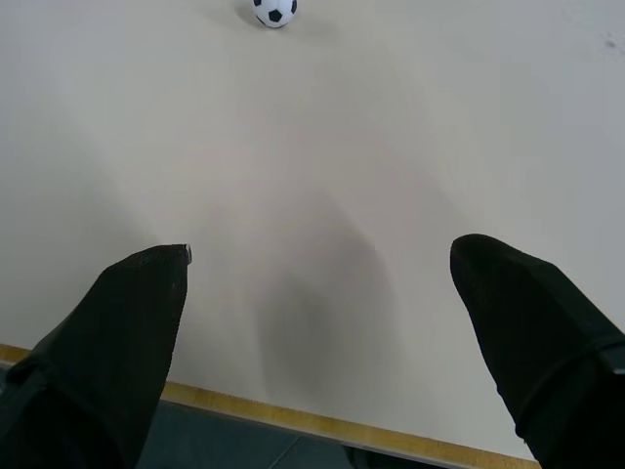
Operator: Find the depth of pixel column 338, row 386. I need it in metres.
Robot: Pixel column 338, row 386 sits about 0.114m away.
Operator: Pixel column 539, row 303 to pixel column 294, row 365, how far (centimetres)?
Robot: My estimate is 7.1cm.
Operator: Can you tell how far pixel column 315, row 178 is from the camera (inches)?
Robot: Roughly 5.7in from the viewpoint.
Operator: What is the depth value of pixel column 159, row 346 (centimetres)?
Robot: Roughly 8.1cm from the viewpoint.
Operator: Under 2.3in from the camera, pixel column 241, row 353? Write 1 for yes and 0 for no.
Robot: 0
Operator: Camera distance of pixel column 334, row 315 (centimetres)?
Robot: 12.2cm, roughly.
